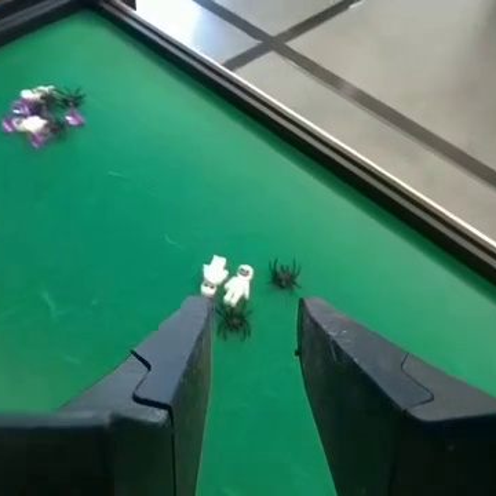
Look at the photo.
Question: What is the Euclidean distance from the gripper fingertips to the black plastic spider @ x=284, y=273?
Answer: Approximately 26.6 cm

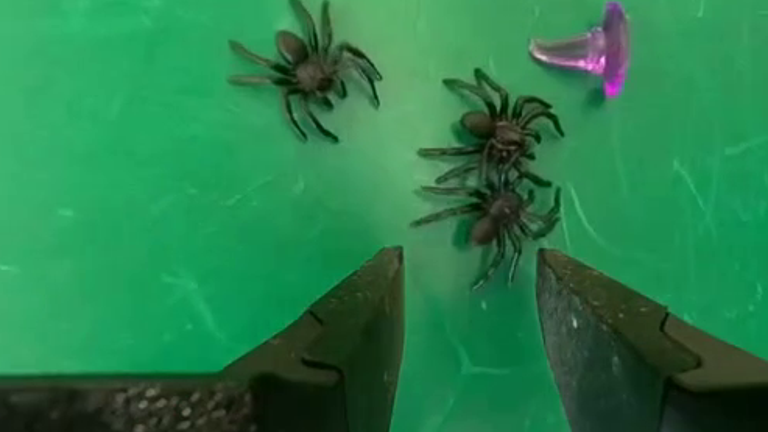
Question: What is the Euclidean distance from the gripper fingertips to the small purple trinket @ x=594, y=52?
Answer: Approximately 6.5 cm

